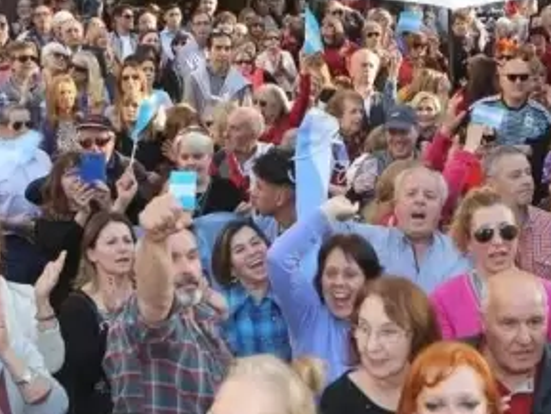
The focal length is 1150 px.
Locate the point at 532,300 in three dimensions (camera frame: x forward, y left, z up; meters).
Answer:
(3.36, -0.76, -0.27)

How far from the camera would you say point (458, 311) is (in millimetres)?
4219

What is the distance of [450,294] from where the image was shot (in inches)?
168

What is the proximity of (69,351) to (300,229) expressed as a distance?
1.03 metres

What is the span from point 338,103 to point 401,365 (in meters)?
4.50

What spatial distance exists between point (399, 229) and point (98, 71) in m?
4.91

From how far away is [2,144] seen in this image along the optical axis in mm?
6175

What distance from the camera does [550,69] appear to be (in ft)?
40.6

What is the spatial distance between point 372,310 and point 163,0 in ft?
60.4

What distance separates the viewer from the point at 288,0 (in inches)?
889

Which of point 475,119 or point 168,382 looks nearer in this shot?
point 168,382

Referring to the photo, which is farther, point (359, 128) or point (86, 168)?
point (359, 128)

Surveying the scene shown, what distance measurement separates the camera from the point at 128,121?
8.05 metres

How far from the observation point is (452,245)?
4.76m

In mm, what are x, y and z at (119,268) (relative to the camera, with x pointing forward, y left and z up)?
(4620, 624, -244)

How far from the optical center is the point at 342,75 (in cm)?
1157

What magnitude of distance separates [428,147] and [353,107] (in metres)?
0.94

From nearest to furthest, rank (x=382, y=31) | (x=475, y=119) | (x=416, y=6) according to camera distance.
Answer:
(x=475, y=119) < (x=382, y=31) < (x=416, y=6)

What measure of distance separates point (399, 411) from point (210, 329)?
53.9 inches

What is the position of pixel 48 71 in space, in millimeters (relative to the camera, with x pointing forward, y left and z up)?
(8944, 1733, 1031)

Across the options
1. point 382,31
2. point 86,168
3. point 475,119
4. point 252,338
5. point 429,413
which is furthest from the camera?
point 382,31

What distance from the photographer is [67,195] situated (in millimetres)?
5617
